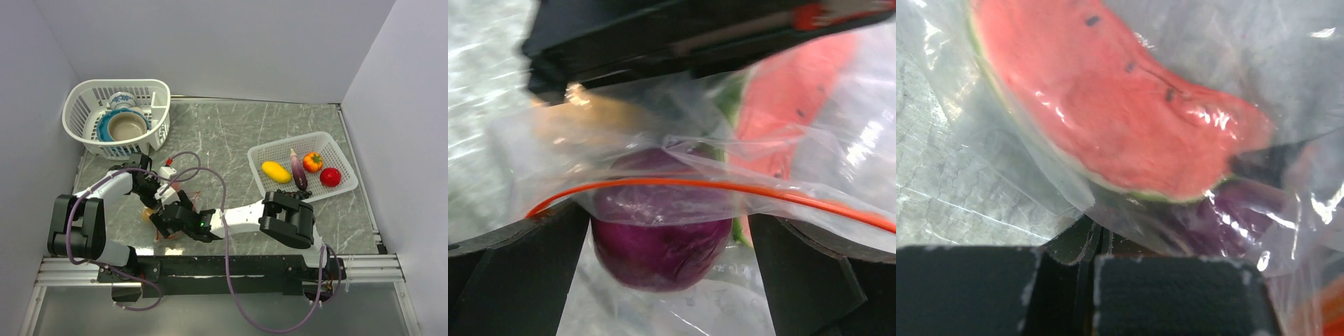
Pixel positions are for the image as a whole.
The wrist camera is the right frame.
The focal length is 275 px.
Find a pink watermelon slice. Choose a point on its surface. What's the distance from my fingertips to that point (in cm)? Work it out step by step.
Where the fingertips would meet: at (1108, 202), depth ≈ 14.9 cm
Pink watermelon slice: at (1120, 119), depth ≈ 12.5 cm
Forward = object depth - fingertip depth = 12.5 - 14.9 = -2.4 cm
Right of the fingertips ≈ 0.6 cm
Down from the fingertips ≈ -4.1 cm
Straight-line distance = sqrt(forward^2 + right^2 + down^2) = sqrt((-2.4)^2 + 0.6^2 + (-4.1)^2) = 4.8 cm
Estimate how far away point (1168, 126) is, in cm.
13.2
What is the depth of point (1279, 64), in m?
0.15
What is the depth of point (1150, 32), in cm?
12.6
